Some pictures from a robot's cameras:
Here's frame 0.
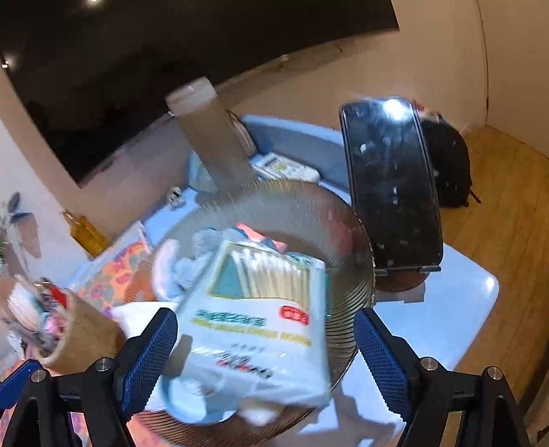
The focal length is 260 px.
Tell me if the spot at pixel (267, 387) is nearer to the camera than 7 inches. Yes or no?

yes

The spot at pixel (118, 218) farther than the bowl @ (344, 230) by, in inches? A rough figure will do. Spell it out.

eleven inches

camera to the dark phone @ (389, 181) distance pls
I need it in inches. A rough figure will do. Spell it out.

eight inches

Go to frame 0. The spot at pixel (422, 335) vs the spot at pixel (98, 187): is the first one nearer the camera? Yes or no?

yes

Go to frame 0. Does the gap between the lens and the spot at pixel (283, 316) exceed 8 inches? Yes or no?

no

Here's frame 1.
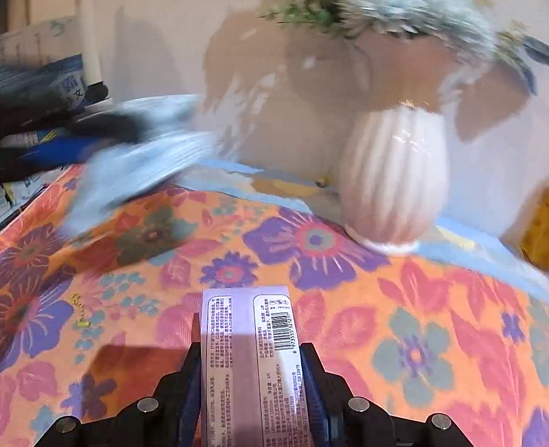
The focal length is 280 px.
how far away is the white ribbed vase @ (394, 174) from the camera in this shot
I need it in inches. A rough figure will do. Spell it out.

seven inches

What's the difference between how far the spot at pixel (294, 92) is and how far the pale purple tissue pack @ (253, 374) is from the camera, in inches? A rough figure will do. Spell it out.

eight inches

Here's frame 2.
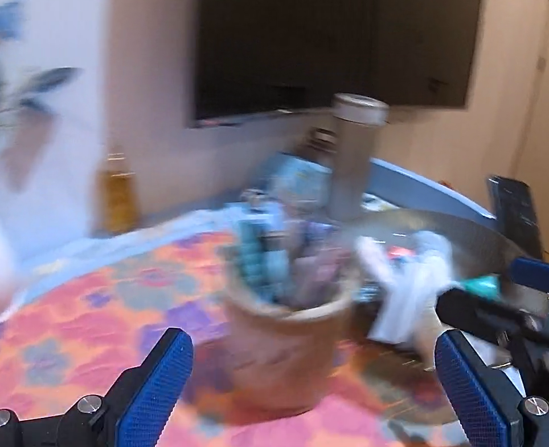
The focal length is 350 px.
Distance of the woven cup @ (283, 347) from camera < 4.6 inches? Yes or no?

no

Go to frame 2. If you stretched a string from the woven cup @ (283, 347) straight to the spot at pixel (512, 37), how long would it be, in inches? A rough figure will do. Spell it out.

seventy-five inches

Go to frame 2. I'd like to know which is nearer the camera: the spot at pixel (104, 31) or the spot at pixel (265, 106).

the spot at pixel (104, 31)

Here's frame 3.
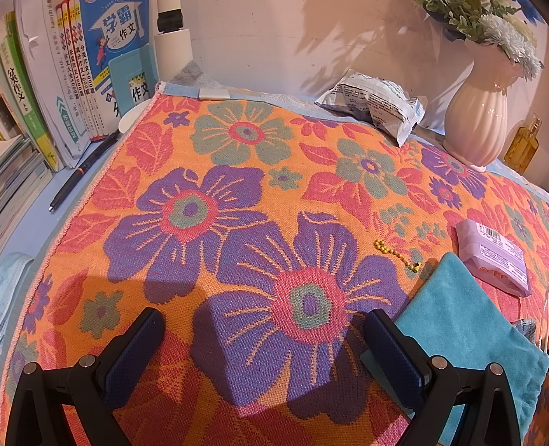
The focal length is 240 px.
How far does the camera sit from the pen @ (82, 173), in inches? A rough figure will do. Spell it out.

seven inches

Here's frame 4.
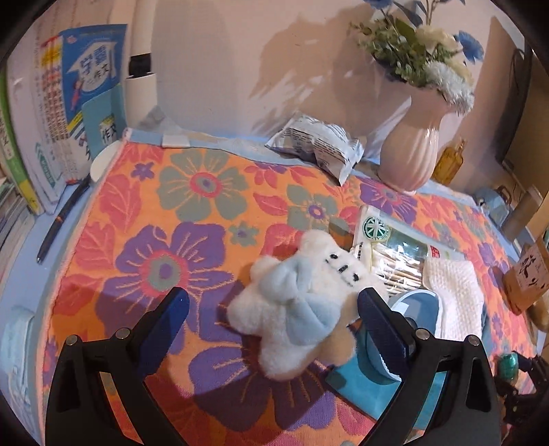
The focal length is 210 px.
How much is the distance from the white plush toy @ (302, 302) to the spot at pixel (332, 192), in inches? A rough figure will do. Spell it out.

seven inches

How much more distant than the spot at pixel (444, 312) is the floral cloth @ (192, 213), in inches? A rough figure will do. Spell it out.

three inches

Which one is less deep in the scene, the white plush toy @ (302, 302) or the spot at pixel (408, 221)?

the white plush toy @ (302, 302)

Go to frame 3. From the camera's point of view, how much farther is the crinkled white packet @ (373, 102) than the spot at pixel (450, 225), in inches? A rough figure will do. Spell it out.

three inches

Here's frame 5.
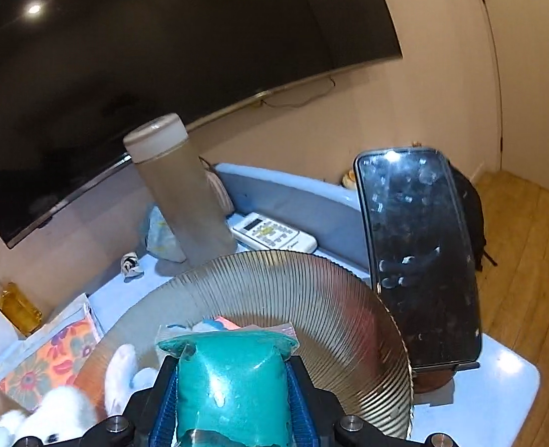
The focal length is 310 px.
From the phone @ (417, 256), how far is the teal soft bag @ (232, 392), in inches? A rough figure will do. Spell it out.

seven inches

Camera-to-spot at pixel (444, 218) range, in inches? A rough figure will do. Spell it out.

eight inches

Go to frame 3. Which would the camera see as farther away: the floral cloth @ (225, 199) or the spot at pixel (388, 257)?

the floral cloth @ (225, 199)

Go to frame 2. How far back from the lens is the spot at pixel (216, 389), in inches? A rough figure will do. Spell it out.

eleven inches

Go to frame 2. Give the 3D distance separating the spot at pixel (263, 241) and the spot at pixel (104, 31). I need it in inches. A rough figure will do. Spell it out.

fourteen inches

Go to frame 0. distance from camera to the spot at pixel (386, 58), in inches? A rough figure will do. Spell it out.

twenty-nine inches

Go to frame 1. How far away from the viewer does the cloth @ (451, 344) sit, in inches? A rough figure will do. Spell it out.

six inches

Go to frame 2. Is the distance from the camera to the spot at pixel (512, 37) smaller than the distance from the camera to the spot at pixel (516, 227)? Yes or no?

no

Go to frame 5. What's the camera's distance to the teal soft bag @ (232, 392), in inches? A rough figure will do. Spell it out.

three inches

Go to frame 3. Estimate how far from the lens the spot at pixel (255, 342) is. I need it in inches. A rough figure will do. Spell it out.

four inches

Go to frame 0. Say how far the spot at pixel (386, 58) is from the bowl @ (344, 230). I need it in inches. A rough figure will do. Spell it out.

thirty-five inches

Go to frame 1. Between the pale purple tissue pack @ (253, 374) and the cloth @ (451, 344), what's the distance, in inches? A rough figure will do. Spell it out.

five inches

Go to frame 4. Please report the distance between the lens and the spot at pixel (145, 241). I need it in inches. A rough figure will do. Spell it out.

six inches

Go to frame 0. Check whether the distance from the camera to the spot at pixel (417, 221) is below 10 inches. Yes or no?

yes

